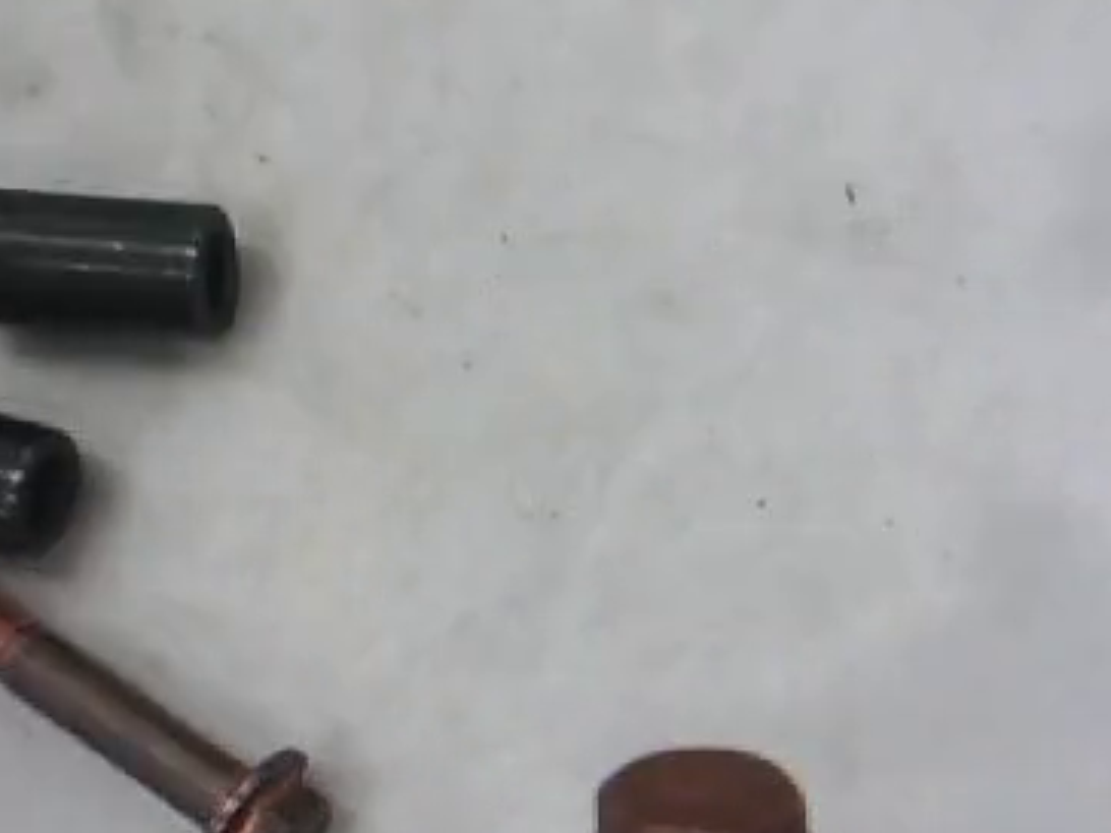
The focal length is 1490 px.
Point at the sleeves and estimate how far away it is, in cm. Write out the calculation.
Pixel: (83, 257)
Edges: (81, 325), (89, 197)
Size in pixels = √((89 - 81)² + (325 - 197)²) = 128 px
Actual size ≈ 1.6 cm
Distance = focal length × actual size / size in pixels = 1490 × 1.6 / 128 = 18.6 cm
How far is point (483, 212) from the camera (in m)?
0.203
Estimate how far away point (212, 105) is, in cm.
20.2
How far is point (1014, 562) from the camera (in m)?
0.207
